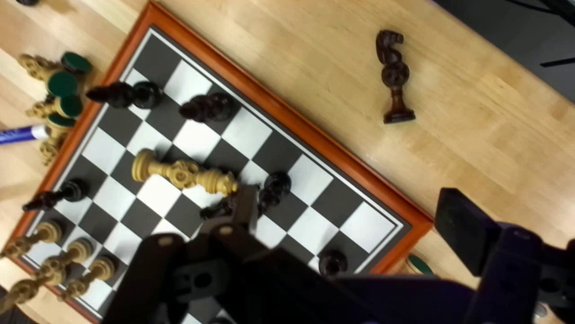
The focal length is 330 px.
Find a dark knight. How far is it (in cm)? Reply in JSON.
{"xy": [395, 76], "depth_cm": 30.8}
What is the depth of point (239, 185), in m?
0.346
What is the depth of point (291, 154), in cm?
34.2
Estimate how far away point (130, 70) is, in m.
0.355
